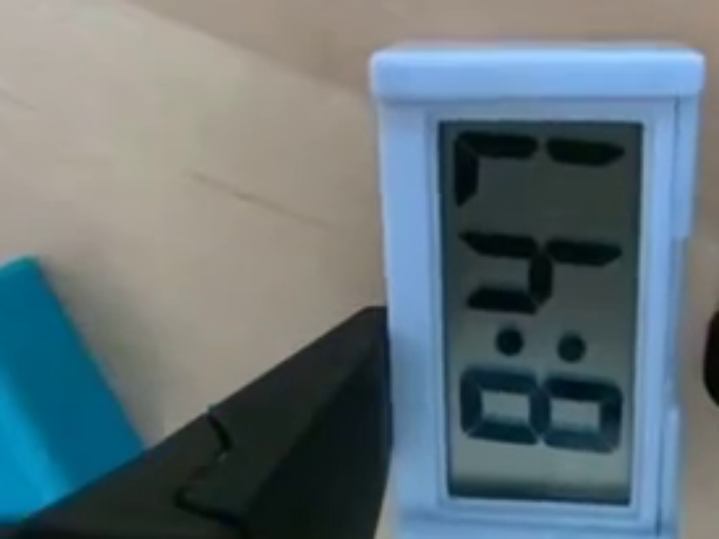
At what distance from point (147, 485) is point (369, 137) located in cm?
4.6

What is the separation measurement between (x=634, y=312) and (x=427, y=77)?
3.5 centimetres

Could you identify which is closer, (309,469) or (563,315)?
(309,469)

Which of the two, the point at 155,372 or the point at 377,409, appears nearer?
the point at 377,409

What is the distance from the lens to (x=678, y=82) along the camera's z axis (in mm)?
82

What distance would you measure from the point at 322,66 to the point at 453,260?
0.026 m

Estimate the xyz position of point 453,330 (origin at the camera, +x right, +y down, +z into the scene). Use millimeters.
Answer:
(11, 7, 99)

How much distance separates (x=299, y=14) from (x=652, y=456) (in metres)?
0.064

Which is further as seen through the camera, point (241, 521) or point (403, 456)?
point (403, 456)

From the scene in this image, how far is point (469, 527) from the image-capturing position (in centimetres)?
10.3

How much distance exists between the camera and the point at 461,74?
8.7 cm

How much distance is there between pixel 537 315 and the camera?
0.096 meters

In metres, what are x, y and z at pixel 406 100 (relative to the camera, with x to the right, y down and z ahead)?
(0.005, -0.018, 0.089)

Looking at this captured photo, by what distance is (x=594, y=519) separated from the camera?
0.099 metres

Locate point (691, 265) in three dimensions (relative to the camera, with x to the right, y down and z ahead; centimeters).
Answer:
(3.8, 0.0, 9.3)

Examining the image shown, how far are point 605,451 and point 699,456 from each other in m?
0.015

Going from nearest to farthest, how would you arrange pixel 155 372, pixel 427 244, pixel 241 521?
pixel 241 521 → pixel 427 244 → pixel 155 372

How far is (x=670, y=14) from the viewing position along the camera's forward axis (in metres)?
0.085

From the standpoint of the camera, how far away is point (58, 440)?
11.6 cm

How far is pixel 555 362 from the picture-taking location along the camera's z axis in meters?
0.097

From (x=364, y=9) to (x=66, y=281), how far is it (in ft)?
0.173

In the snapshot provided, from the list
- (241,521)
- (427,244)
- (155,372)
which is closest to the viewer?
(241,521)

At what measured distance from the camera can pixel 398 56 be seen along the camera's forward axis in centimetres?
8.8
